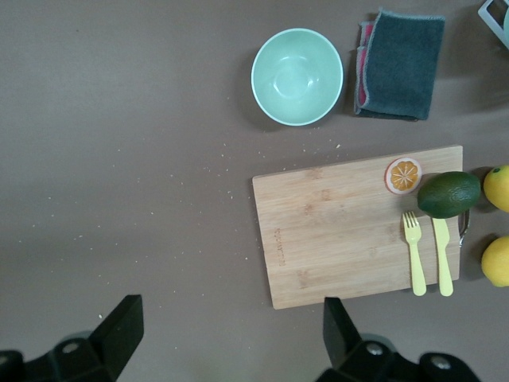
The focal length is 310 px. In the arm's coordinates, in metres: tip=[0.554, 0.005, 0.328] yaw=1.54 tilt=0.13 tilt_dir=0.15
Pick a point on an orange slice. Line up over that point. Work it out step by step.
Orange slice: at (403, 173)
Going straight down, the gripper lands at: (242, 179)
Gap right in the picture ≈ 0.250 m
Gap up in the picture ≈ 0.010 m
Picture right, in the arm's axes = (cos(yaw), sin(yaw)) = (cos(1.54), sin(1.54)) = (0.031, 1.000)
Picture up, in the arm's axes = (-sin(yaw), cos(yaw)) = (-1.000, 0.031)
Move = gap right * picture right + gap up * picture up = 0.250 * (0.031, 1.000) + 0.010 * (-1.000, 0.031) = (-0.002, 0.250) m
New position = tip + move = (0.554, 0.005) + (-0.002, 0.250) = (0.552, 0.255) m
Length of the move = sqrt((-0.002)^2 + 0.250^2) = 0.250 m
Lined up before the move (within 0.02 m)? 0.250 >= 0.02, so no
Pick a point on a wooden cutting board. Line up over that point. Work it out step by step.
Wooden cutting board: at (331, 224)
Going straight down, the gripper lands at: (242, 179)
Gap right in the picture ≈ 0.141 m
Gap up in the picture ≈ -0.074 m
Picture right, in the arm's axes = (cos(yaw), sin(yaw)) = (cos(1.54), sin(1.54)) = (0.031, 1.000)
Picture up, in the arm's axes = (-sin(yaw), cos(yaw)) = (-1.000, 0.031)
Move = gap right * picture right + gap up * picture up = 0.141 * (0.031, 1.000) + (-0.074) * (-1.000, 0.031) = (0.078, 0.139) m
New position = tip + move = (0.554, 0.005) + (0.078, 0.139) = (0.632, 0.144) m
Length of the move = sqrt(0.078^2 + 0.139^2) = 0.159 m
Lined up before the move (within 0.02 m)? 0.159 >= 0.02, so no
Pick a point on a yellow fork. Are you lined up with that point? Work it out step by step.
Yellow fork: at (412, 228)
Going straight down, the gripper lands at: (242, 179)
Gap right in the picture ≈ 0.272 m
Gap up in the picture ≈ -0.082 m
Picture right, in the arm's axes = (cos(yaw), sin(yaw)) = (cos(1.54), sin(1.54)) = (0.031, 1.000)
Picture up, in the arm's axes = (-sin(yaw), cos(yaw)) = (-1.000, 0.031)
Move = gap right * picture right + gap up * picture up = 0.272 * (0.031, 1.000) + (-0.082) * (-1.000, 0.031) = (0.090, 0.269) m
New position = tip + move = (0.554, 0.005) + (0.090, 0.269) = (0.644, 0.274) m
Length of the move = sqrt(0.090^2 + 0.269^2) = 0.284 m
Lined up (within 0.02 m)? 0.284 >= 0.02, so no
